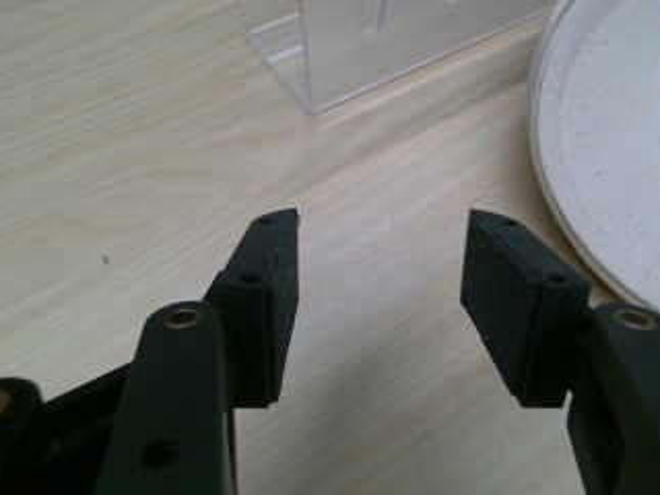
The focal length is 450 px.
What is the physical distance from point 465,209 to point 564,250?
0.121ft

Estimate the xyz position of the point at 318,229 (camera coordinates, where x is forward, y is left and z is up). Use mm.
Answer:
(159, 4, 6)

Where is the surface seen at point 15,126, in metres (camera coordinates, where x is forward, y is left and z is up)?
(0.193, 0.132, 0.051)

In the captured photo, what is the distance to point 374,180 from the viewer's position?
6.68 inches

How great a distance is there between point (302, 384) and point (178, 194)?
0.283 feet

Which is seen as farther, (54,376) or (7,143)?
(7,143)

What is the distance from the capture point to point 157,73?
0.683ft

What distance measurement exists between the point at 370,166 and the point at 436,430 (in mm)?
98

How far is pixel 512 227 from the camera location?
97 millimetres

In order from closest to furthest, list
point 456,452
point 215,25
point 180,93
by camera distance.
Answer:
point 456,452
point 180,93
point 215,25

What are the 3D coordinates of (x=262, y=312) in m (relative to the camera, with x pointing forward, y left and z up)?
(0.075, 0.011, -0.011)

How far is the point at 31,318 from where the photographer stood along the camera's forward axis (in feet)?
0.483

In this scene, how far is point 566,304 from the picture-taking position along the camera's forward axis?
7.5cm

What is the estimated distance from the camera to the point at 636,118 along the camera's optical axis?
0.159 meters

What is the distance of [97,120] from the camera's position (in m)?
0.193

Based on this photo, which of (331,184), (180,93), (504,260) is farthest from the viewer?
(180,93)

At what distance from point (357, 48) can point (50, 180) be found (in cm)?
12.9

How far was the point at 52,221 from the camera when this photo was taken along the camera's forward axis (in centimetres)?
16.7

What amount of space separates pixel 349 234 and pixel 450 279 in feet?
0.125

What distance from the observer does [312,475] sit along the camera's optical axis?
11.9 centimetres

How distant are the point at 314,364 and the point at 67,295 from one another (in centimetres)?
8.5

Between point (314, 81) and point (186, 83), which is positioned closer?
point (314, 81)

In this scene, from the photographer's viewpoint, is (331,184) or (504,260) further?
(331,184)
